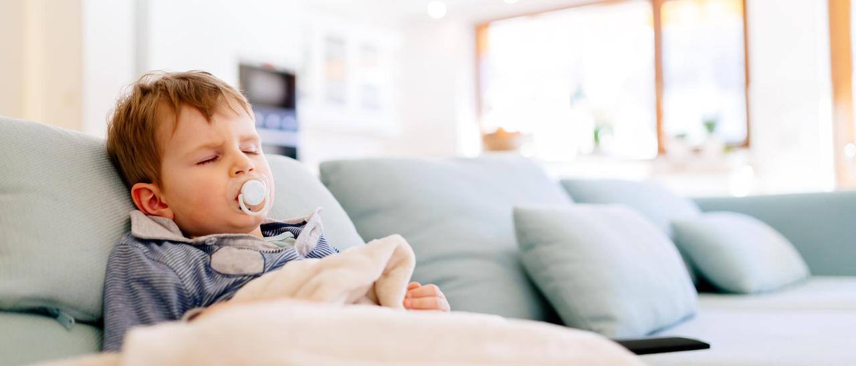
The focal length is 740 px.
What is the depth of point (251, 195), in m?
1.046
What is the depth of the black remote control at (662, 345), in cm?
131.2
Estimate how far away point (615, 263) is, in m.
1.613
